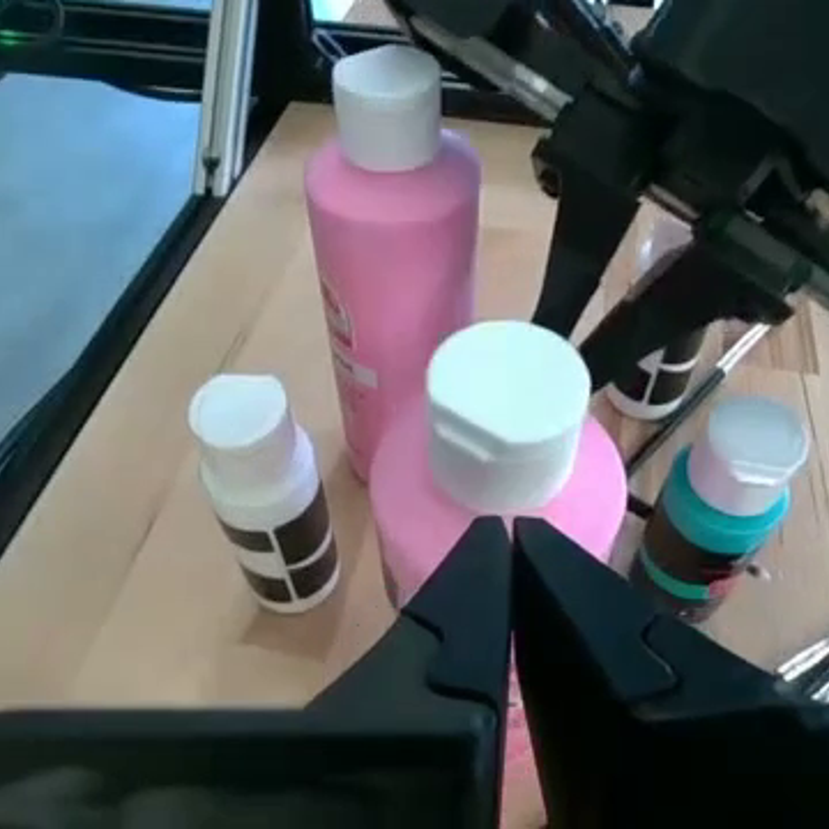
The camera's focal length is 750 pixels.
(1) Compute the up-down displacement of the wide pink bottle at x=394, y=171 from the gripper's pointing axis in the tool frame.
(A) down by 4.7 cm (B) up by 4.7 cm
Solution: (B)
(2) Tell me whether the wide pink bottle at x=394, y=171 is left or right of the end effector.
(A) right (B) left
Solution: (B)
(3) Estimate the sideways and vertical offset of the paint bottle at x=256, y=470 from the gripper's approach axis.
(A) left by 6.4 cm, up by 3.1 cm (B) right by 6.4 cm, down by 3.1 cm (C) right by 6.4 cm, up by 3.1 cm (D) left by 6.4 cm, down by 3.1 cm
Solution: (D)
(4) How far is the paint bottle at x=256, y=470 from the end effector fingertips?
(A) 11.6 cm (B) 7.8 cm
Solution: (A)
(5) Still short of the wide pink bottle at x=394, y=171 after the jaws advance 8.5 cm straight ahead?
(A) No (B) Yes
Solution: (B)
